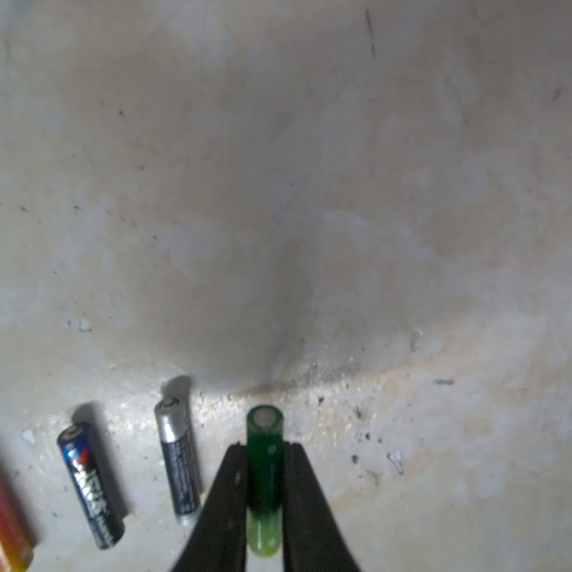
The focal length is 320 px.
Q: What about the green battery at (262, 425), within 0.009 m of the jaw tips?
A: No.
